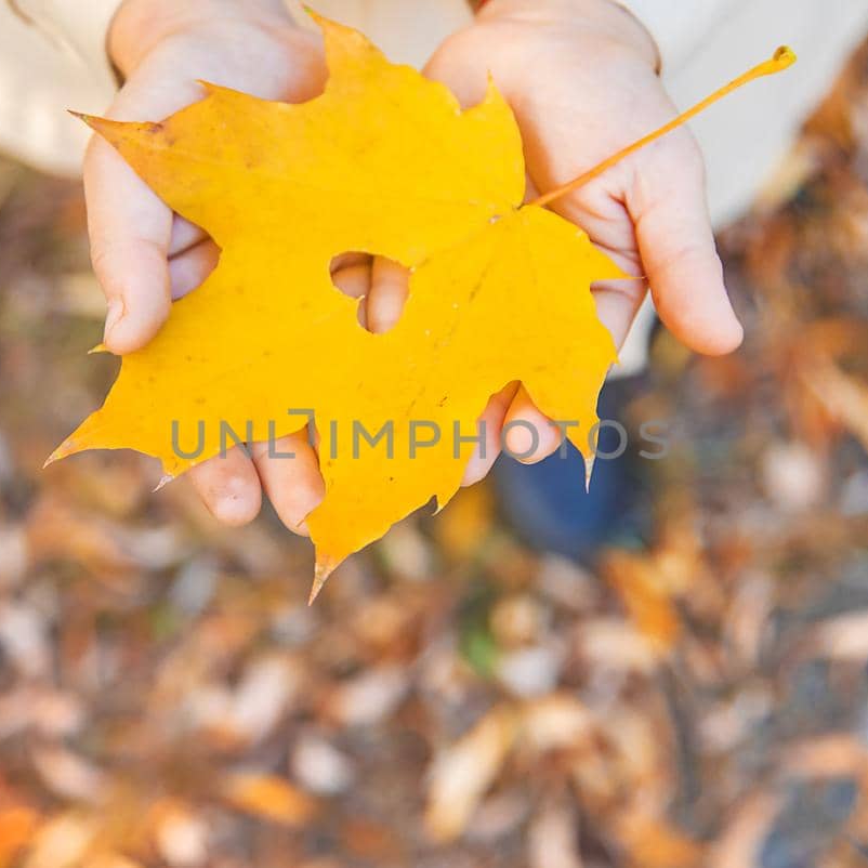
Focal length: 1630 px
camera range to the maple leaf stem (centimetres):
44.4
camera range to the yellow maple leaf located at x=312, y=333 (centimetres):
42.5
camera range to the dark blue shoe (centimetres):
67.0
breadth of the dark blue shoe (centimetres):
6.3
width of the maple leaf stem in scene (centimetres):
0.3
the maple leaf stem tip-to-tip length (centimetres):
7.5
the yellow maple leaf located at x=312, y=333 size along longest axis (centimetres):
21.8
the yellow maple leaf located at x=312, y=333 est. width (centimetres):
13.1
